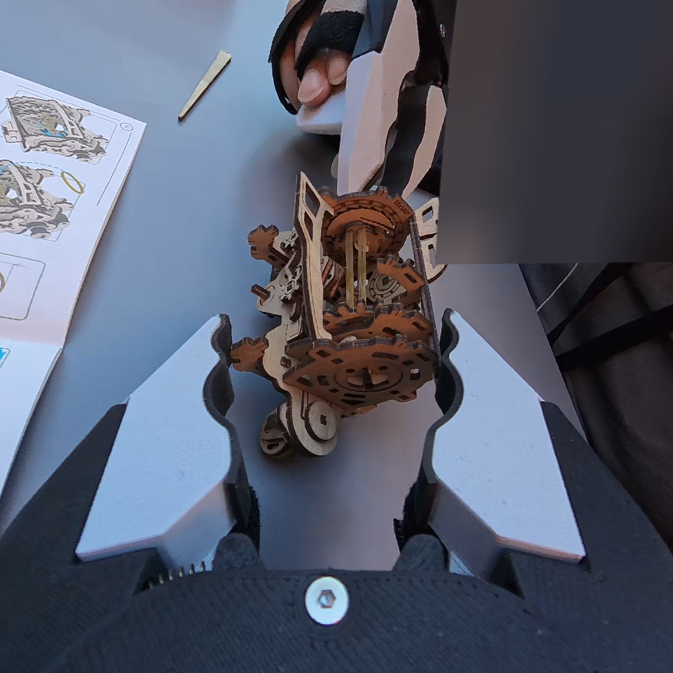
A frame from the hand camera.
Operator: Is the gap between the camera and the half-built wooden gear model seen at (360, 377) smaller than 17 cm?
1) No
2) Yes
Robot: 2
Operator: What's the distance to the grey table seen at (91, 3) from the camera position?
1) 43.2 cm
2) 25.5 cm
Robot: 2
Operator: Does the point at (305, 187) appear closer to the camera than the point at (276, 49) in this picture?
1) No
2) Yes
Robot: 2
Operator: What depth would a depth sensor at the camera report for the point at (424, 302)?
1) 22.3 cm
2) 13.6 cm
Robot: 2
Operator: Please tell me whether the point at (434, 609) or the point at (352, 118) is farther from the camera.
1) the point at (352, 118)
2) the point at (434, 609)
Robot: 1
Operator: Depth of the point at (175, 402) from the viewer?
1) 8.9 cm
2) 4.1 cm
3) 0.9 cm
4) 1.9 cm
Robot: 1
